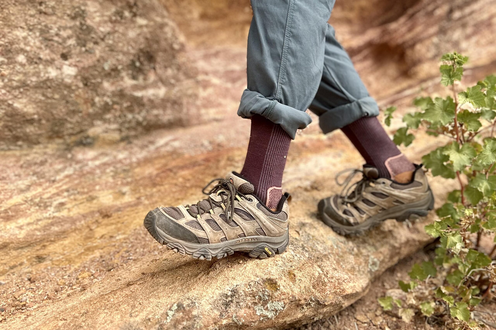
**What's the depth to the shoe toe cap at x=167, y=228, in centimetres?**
90.0 cm

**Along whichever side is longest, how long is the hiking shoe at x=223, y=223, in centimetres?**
28.0 cm

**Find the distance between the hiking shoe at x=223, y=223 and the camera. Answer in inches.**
37.0 in

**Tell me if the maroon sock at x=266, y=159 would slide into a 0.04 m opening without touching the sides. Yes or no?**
No

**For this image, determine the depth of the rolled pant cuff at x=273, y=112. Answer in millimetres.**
902 mm

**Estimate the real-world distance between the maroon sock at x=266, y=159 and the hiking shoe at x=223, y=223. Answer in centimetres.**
15.7 cm

